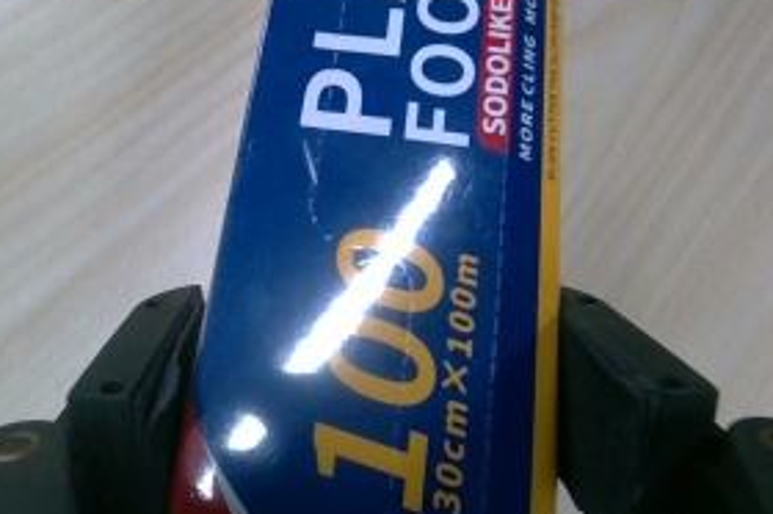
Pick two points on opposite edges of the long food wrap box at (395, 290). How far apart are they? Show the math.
Real size ≈ 5.0 cm
Edges: (211, 287), (556, 294)
Apparent size = √((556 − 211)² + (294 − 287)²) = 345 px
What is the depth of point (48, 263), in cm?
13.1
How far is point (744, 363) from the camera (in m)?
0.143
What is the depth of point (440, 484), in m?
0.076
